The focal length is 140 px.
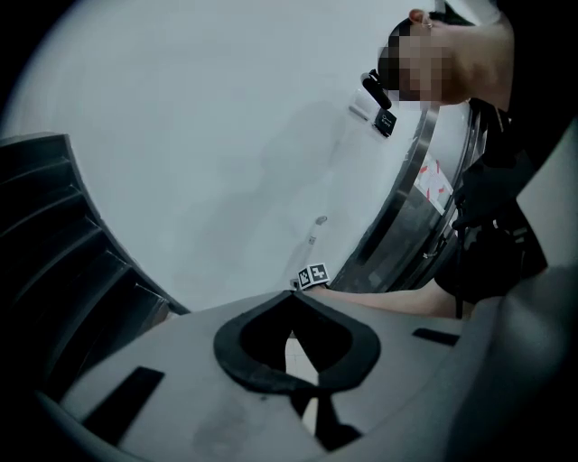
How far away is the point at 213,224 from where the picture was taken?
47.4 cm

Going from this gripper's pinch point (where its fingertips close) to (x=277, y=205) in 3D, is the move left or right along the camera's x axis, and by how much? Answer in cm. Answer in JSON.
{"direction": "left", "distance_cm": 5.2}

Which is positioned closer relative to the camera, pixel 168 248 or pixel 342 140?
pixel 342 140

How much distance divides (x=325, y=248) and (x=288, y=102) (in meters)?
0.554

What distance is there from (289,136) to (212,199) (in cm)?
33.4

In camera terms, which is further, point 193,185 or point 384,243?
point 384,243

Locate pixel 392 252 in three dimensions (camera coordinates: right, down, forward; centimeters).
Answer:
(72.5, 16.9, 82.8)

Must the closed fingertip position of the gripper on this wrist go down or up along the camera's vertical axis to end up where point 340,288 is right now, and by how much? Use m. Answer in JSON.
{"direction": "down", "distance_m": 0.264}

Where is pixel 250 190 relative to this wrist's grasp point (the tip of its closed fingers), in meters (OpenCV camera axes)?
(-0.142, -0.181, 0.330)

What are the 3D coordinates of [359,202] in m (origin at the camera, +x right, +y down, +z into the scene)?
(0.272, -0.102, 0.493)

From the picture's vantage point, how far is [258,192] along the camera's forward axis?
0.445 meters

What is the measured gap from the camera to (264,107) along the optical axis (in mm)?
329

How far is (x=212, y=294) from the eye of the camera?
0.627m

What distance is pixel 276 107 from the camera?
333 mm

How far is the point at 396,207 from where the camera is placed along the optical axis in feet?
1.533

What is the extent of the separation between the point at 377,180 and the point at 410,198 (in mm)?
447

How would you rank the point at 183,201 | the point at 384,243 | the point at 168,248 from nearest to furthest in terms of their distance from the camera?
the point at 183,201 < the point at 168,248 < the point at 384,243

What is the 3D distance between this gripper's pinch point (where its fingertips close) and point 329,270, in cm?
56.2

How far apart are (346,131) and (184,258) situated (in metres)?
0.822

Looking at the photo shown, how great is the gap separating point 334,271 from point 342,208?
312 millimetres

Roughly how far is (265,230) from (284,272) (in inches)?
8.89

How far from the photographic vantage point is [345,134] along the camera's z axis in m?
0.384

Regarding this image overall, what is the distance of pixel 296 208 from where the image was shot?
48.3 centimetres

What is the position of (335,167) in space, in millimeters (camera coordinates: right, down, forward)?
(155, -210, 431)

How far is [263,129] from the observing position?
360mm

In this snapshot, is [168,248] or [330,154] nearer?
[330,154]

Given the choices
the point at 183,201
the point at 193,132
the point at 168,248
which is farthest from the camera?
the point at 168,248
